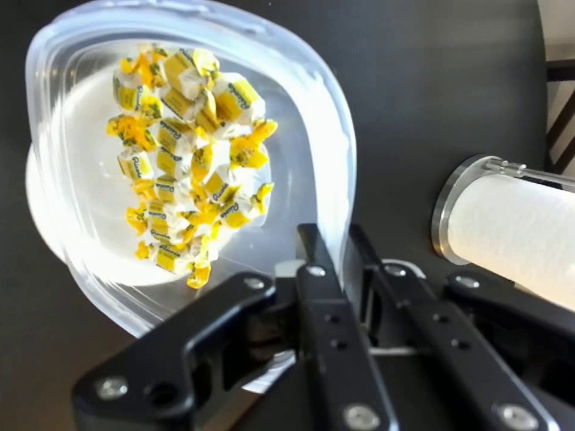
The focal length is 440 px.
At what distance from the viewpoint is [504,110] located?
0.664 meters

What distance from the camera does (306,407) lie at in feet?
0.268

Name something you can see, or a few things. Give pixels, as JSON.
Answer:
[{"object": "candy", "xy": [173, 159]}, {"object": "clear container", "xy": [329, 143]}]

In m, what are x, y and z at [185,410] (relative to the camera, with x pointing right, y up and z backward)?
(-0.020, -0.039, -0.085)

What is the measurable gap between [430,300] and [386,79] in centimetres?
44.4

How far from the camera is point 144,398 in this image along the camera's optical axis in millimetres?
81

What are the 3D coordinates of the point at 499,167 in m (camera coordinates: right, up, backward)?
(0.300, 0.068, -0.651)

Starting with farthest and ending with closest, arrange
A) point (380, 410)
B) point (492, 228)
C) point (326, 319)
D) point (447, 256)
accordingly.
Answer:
point (447, 256), point (492, 228), point (326, 319), point (380, 410)

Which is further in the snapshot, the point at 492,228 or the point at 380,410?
the point at 492,228

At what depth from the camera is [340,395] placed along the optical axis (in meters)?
0.074

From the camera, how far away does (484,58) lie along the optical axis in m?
0.602

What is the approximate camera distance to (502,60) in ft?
2.053

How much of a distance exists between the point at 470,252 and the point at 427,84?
243 mm

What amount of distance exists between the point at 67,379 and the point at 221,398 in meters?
0.348

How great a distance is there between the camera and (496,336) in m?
0.122

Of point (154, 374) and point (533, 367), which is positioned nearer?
point (154, 374)

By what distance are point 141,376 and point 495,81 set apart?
0.667 m

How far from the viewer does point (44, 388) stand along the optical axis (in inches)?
14.83
